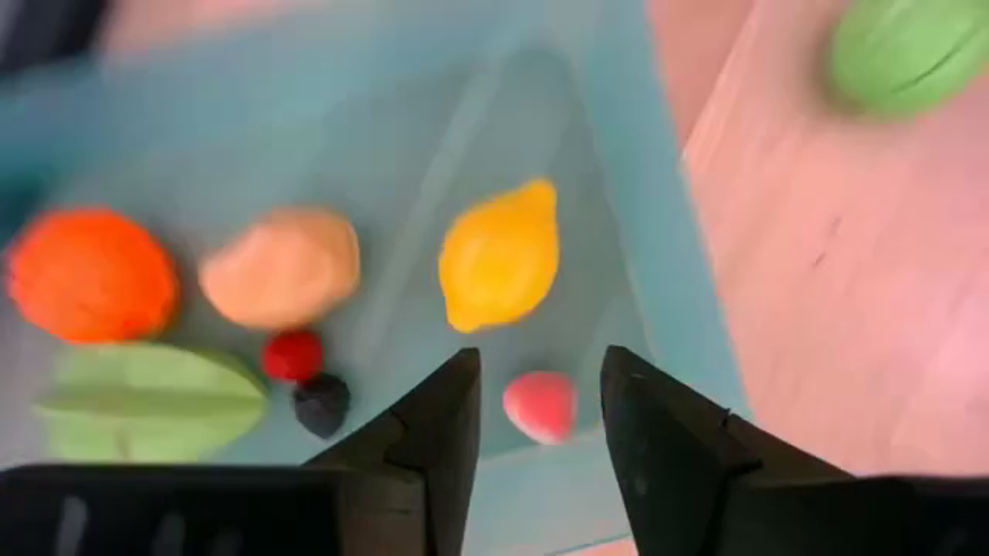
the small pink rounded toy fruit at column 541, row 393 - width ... 3.1 cm
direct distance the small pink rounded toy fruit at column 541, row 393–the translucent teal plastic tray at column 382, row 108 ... 13.5 cm
